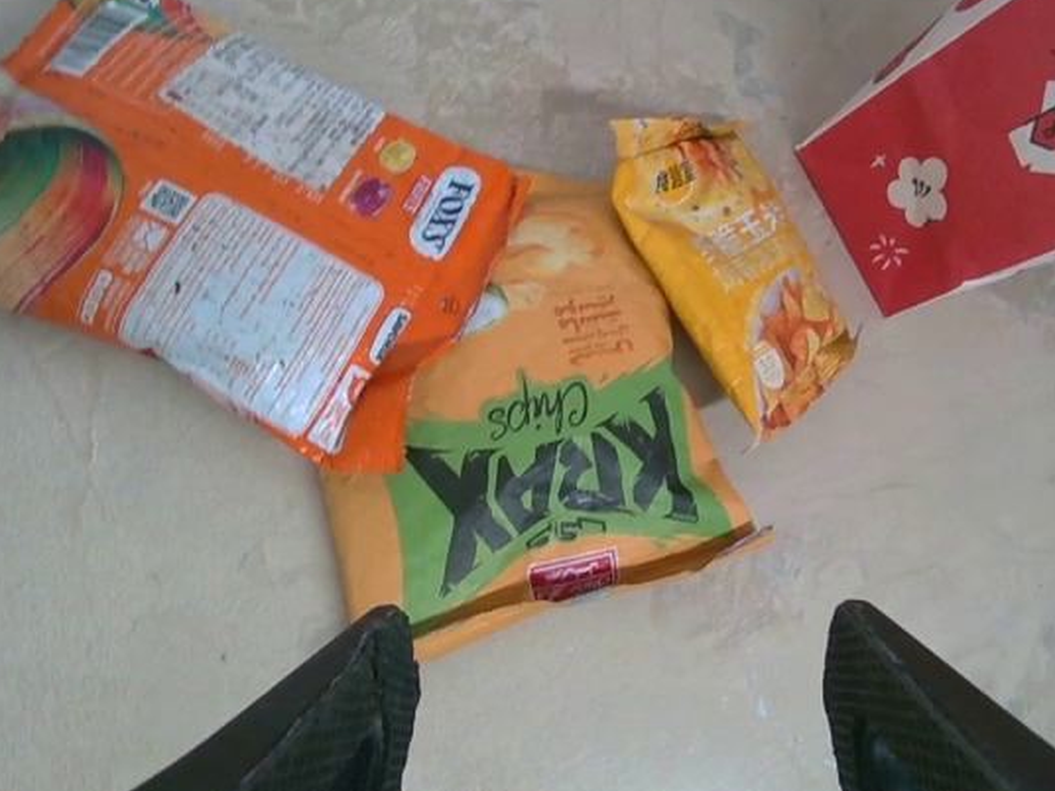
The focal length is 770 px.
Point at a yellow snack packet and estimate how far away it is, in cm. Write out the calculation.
Location: (703, 213)
Edges: (648, 118), (812, 403)
Apparent size = √((812 - 648)² + (403 - 118)²) = 329 px
Actual size ≈ 14.6 cm
Depth = focal length · actual size / apparent size = 770 · 14.6 / 329 = 34.2 cm
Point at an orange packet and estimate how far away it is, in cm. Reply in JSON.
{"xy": [205, 207], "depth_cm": 23.9}
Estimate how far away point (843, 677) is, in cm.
8.9
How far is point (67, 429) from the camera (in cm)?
23.5
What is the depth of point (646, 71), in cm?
39.7
